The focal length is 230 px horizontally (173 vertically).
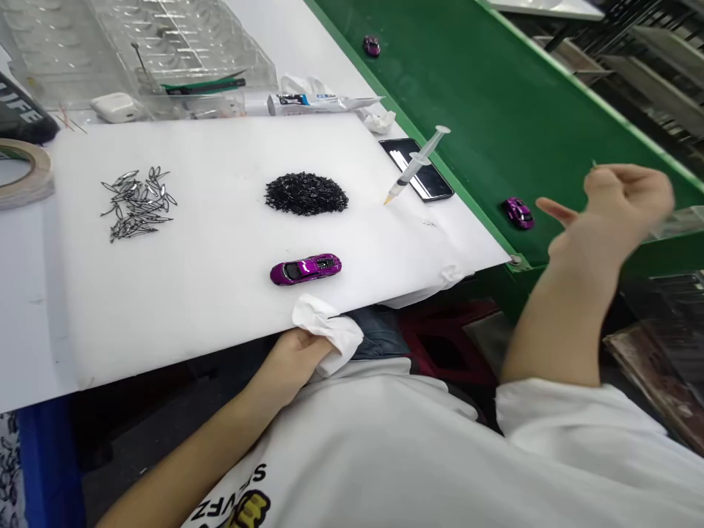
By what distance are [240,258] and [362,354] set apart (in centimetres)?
26.7

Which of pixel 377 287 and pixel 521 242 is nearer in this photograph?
pixel 377 287

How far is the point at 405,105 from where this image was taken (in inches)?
19.15

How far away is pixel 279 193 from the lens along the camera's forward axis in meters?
0.273

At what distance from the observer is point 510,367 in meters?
0.284

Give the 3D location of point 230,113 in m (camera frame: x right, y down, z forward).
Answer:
(-0.184, -0.301, 0.332)

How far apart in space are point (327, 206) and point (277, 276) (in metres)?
0.132

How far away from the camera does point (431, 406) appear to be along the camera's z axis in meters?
0.230

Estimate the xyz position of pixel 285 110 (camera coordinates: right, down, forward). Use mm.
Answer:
(-102, -305, 340)

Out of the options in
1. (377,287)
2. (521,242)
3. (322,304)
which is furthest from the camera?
(521,242)

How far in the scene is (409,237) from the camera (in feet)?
0.988

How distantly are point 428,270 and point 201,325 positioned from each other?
0.251 metres

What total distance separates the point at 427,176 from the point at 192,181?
1.059ft

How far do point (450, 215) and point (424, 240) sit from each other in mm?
80

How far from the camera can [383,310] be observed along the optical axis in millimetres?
1102

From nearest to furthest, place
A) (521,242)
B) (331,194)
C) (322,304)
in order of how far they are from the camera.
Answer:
(322,304) < (331,194) < (521,242)

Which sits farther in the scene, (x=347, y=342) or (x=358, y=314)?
(x=358, y=314)

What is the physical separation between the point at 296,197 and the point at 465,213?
0.819 feet

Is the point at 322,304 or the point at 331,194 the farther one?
the point at 331,194

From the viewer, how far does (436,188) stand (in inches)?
14.26

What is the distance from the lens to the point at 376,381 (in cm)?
28.1

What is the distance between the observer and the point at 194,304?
0.669ft

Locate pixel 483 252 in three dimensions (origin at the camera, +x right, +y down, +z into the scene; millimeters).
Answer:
(173, -20, 332)
